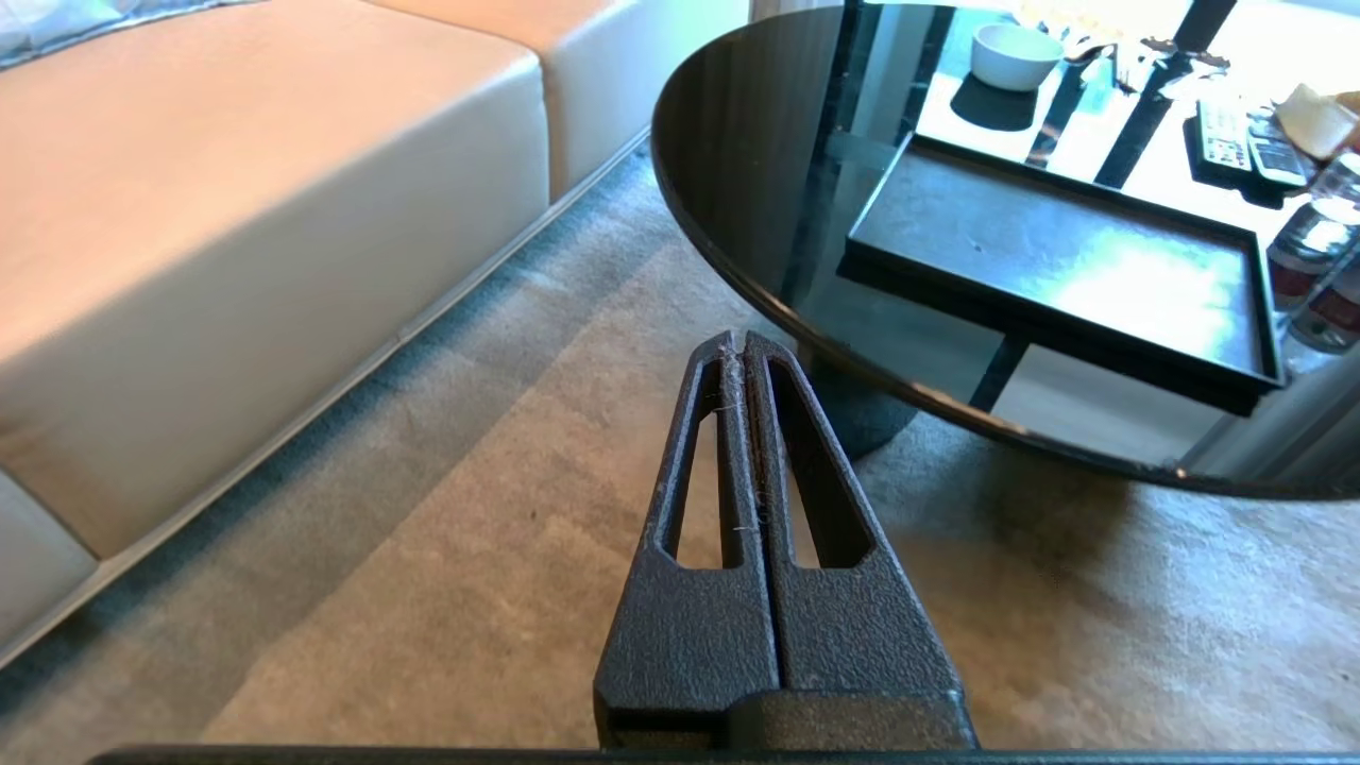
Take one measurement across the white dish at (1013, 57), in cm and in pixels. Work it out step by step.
Actual span ≈ 10.4 cm
Edge pixels: (972, 47), (1052, 67)
Apparent span = sqrt((1052 - 972)^2 + (67 - 47)^2) = 82 px
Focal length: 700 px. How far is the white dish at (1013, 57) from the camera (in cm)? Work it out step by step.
Depth = focal length * actual span / apparent span = 700 * 10.4 / 82 = 88.8 cm
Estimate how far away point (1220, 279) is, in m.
0.638
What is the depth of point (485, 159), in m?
0.986
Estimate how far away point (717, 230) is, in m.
0.653
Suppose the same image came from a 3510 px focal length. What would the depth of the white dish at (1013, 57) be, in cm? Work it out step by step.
Depth = focal length * actual span / apparent span = 3510 * 10.4 / 82 = 445.2 cm
